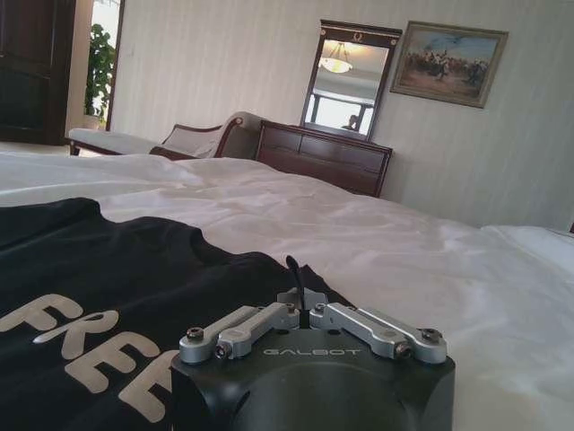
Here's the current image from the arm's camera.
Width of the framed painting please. Close to 0.77 meters.
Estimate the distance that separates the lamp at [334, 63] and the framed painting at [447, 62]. 0.97 meters
